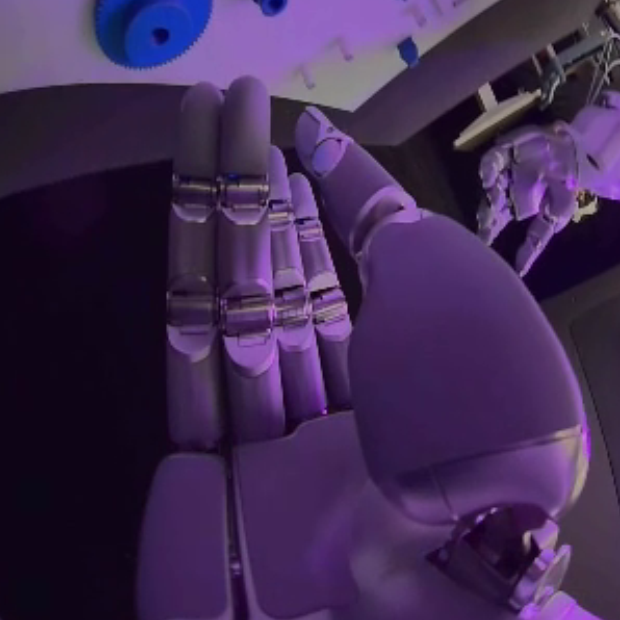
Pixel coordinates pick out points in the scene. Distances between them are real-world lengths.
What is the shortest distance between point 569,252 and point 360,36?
2934mm

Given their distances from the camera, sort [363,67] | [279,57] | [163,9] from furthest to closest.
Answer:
[363,67] → [279,57] → [163,9]

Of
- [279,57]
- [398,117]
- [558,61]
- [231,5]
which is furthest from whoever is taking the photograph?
[558,61]

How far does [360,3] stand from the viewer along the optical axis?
0.159 metres

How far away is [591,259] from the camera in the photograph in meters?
1.758

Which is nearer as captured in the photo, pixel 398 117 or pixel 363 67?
pixel 363 67

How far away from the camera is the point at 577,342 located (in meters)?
1.553

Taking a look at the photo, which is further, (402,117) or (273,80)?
(402,117)

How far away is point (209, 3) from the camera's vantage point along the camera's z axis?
103mm

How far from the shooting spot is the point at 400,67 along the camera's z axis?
28.4 centimetres

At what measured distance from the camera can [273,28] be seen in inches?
6.14

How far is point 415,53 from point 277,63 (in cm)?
15.0

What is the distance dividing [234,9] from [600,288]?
10.114 feet

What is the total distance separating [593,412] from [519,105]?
5.448ft

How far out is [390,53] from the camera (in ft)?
0.805

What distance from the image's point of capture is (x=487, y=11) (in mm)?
208

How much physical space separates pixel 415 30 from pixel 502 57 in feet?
1.144

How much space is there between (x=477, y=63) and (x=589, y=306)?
2.500 metres

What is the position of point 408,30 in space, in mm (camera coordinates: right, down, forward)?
(92, -229, 213)

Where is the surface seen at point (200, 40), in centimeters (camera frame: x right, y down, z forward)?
(-7.8, -12.9, 13.9)

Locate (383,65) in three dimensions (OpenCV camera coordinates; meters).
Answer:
(0.078, -0.230, 0.268)

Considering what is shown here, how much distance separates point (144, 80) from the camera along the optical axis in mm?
147

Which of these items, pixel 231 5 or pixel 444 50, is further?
pixel 444 50
